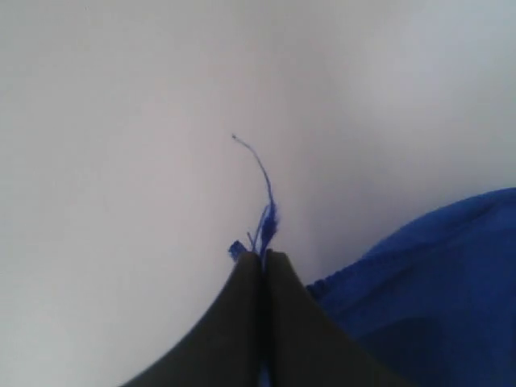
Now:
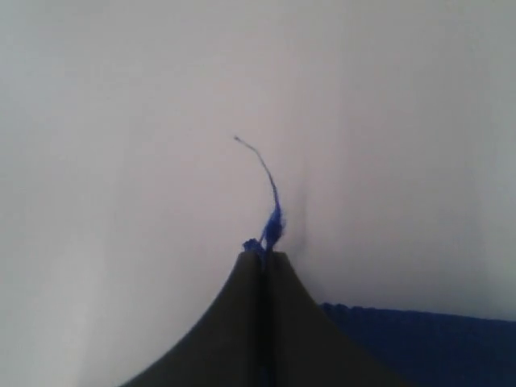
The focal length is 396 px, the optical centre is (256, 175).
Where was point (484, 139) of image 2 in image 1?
[208, 106]
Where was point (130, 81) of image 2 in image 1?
[26, 123]
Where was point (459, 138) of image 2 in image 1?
[197, 109]
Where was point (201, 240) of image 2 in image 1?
[87, 186]
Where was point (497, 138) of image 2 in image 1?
[214, 104]
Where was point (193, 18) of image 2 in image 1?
[49, 81]
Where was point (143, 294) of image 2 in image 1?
[67, 215]
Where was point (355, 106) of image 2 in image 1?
[146, 106]
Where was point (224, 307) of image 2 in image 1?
on the gripper
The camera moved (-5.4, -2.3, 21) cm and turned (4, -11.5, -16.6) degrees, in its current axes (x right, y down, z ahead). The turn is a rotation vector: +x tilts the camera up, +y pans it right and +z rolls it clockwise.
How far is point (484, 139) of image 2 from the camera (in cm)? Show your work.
Same point in image 1: (208, 106)
Lens distortion: small
With the camera's turn undone = (208, 106) rotated by (-4, 11.5, 16.6) degrees = (304, 135)
Disparity in x = 304 - 484 = -180 px
Pixels from centre = 304 - 256 = 48 px
Depth = (focal length * move right - pixels from centre * move ahead) / disparity = (396 * (-5.4) - 48 * 21) / (-180) = (-2138.4 - 1008) / (-180) = -3146.4 / (-180) = 17.5 cm
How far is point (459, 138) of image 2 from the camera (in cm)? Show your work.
Same point in image 1: (197, 109)
Lens distortion: small
With the camera's turn undone = (197, 109) rotated by (-4, 11.5, 16.6) degrees = (293, 135)
Disparity in x = 293 - 459 = -166 px
Pixels from centre = 293 - 256 = 37 px
Depth = (focal length * move right - pixels from centre * move ahead) / disparity = (396 * (-5.4) - 37 * 21) / (-166) = (-2138.4 - 777) / (-166) = -2915.4 / (-166) = 17.6 cm
